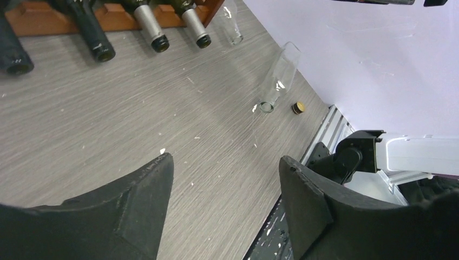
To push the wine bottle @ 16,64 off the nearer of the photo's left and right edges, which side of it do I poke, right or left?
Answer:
Right.
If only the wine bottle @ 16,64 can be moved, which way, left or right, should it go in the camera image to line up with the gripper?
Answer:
Right.
